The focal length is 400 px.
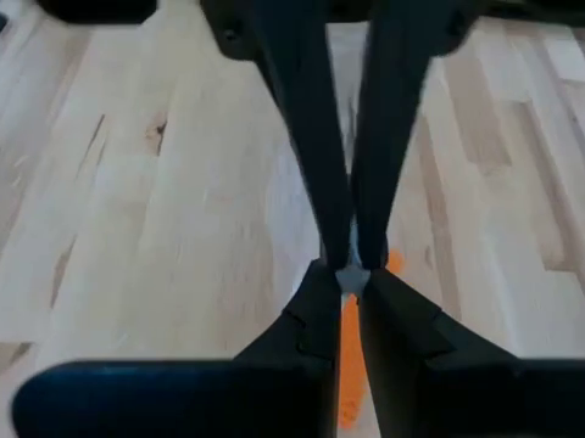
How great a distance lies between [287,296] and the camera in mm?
272

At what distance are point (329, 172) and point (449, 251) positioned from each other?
0.242 metres

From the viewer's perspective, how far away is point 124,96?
0.348 metres

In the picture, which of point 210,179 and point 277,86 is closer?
point 277,86

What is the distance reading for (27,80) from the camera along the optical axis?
1.146 ft

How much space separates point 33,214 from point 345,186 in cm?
28.4

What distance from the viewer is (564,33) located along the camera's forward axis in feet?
1.445

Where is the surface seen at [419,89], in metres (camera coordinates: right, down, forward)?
(0.025, -0.026, 0.076)

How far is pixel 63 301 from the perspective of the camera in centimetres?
26.2

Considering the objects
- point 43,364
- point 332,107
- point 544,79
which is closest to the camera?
point 332,107

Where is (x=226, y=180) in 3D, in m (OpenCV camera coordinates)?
(-0.052, -0.030, 0.314)

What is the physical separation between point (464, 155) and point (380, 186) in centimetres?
29.8

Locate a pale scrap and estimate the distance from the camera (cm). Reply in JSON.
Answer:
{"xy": [347, 280], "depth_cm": 9.4}

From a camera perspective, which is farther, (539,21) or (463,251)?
(539,21)

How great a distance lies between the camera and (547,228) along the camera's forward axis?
31.2 centimetres

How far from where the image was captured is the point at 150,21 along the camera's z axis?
39.7 cm

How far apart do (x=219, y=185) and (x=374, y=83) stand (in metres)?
0.246

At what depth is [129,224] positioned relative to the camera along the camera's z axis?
29.1cm
